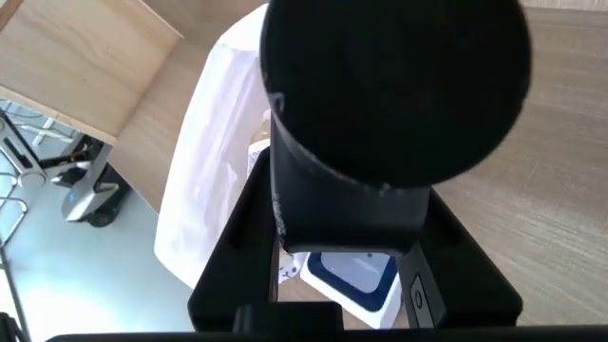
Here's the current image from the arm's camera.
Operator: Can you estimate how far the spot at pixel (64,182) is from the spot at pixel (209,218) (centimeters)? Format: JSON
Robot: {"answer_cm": 191.9}
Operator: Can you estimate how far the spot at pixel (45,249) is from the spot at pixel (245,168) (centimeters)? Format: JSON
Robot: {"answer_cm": 247.9}
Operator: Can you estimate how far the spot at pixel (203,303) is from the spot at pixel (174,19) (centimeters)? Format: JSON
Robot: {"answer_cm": 73.7}
